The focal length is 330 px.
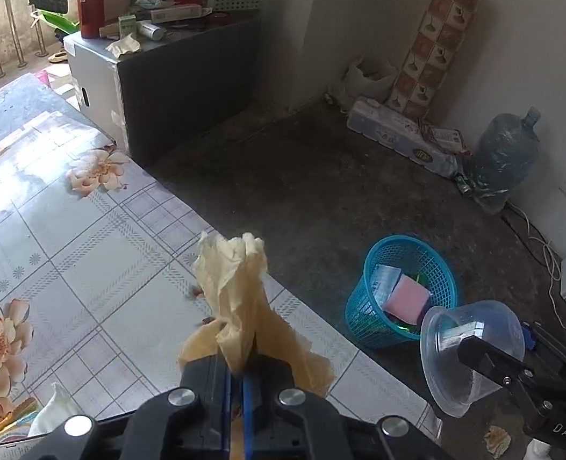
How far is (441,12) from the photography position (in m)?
0.95

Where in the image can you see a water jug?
(504, 153)

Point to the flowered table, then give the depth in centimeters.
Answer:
(48, 244), 29.2 centimeters

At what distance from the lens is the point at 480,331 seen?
0.619 ft

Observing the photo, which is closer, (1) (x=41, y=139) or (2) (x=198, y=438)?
(2) (x=198, y=438)

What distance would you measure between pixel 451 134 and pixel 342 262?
875 millimetres

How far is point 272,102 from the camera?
1.32 m

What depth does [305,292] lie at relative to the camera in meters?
0.86

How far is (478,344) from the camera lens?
0.16m

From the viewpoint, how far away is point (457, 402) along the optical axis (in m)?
0.19

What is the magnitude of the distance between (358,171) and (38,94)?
3.403ft

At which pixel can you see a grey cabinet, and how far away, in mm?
(183, 88), 907 mm

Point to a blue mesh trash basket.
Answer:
[407,287]

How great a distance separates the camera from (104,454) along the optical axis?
0.06 metres

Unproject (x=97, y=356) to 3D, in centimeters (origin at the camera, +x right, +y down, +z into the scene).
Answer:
(-16.3, 11.2, 24.4)

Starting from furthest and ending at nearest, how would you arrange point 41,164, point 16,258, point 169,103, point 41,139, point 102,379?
1. point 169,103
2. point 41,139
3. point 41,164
4. point 16,258
5. point 102,379

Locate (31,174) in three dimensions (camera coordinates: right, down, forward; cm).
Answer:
(-32.7, -8.1, 34.1)

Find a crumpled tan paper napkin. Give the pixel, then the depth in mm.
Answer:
(236,287), 99 mm

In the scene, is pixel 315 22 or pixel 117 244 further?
pixel 315 22

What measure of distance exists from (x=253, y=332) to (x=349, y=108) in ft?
4.69

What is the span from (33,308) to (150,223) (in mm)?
156

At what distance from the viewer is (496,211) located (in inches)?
49.86
